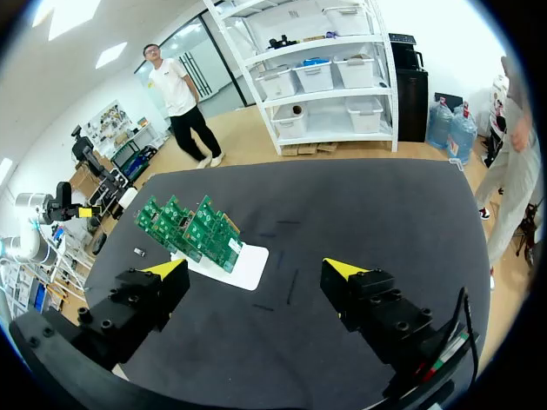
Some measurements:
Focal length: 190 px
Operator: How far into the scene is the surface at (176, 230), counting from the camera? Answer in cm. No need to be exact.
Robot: ~26 cm
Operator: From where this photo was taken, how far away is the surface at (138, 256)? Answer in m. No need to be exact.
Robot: ~0.41 m
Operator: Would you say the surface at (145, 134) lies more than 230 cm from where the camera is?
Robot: yes
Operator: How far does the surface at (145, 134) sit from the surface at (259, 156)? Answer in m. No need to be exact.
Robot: ~3.52 m
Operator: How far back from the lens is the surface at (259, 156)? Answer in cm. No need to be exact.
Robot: ~191 cm
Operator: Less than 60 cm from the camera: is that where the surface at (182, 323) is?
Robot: yes
